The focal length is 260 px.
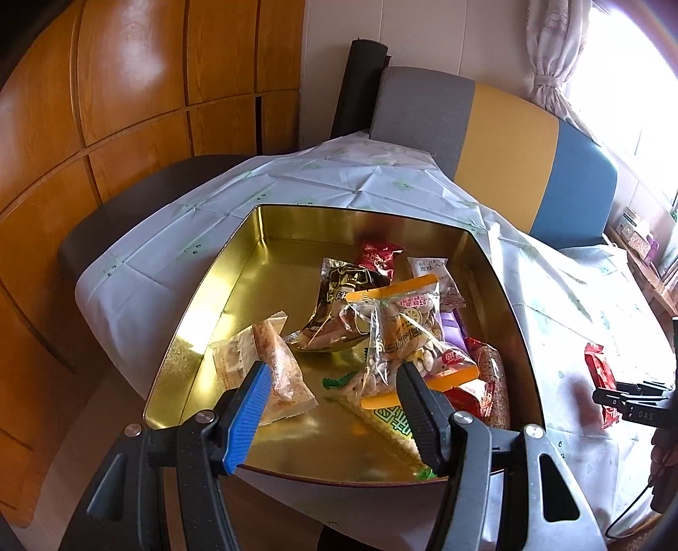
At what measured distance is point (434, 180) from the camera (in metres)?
0.52

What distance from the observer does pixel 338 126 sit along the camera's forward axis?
99.3 centimetres

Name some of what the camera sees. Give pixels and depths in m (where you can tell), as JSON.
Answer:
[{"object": "dark seat", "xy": [140, 204], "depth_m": 0.429}, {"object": "dark brown packet", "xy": [343, 293], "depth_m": 0.214}, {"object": "bread packet", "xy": [271, 365]}, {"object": "gold tin", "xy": [297, 229], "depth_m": 0.318}]

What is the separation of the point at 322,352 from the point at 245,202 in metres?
0.31

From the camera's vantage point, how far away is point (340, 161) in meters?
0.57

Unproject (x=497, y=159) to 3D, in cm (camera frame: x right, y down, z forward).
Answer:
(61.2, -50.9, 73.2)

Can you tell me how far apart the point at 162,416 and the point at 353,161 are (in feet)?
2.07

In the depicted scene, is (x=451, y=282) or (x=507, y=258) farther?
(x=507, y=258)

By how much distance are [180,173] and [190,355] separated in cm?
58.8

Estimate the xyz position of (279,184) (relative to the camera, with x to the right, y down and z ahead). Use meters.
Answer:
(-0.102, -0.212, 0.457)

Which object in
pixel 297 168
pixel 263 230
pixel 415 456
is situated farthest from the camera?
pixel 297 168

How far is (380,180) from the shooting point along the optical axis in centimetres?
48.4

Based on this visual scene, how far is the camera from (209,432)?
67 mm

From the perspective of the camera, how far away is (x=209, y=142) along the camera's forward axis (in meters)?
0.76

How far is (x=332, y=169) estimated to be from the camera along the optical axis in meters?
0.51

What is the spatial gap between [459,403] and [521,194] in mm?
983

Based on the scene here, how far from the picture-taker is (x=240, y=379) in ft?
0.56

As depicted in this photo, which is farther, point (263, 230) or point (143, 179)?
point (143, 179)
